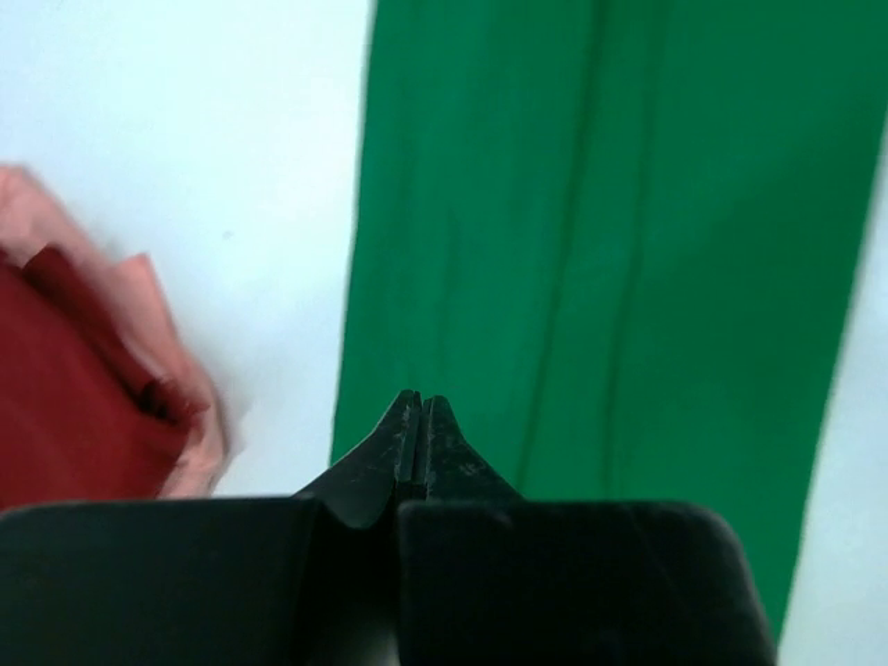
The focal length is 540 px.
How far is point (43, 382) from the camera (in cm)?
31.0
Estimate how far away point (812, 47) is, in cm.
21.0
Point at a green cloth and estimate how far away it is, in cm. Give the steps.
Pixel: (615, 193)
Endpoints: (355, 241), (843, 318)
Span in pixels = √((843 - 355)² + (318 - 241)²) = 494 px
Physical span ≈ 23.1 cm
Distance from the camera = focal length · physical span / span in pixels = 540 · 23.1 / 494 = 25.3 cm
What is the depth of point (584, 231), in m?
0.25
